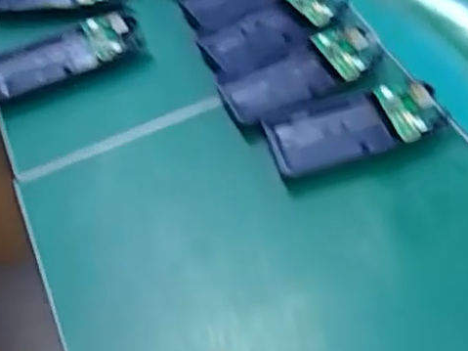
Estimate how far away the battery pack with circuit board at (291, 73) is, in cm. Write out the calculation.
Endpoints: (227, 110), (373, 39)
Real span ~ 10.1 cm
Apparent span = sqrt((373 - 227)**2 + (110 - 39)**2) = 162 px
Focal length ~ 690 px
Distance from the camera = focal length * real span / apparent span = 690 * 10.1 / 162 = 43.0 cm
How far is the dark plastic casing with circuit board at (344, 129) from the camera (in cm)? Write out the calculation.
Endpoints: (272, 156), (437, 103)
Real span ~ 10.1 cm
Apparent span = sqrt((437 - 272)**2 + (156 - 103)**2) = 173 px
Distance from the camera = focal length * real span / apparent span = 690 * 10.1 / 173 = 40.3 cm
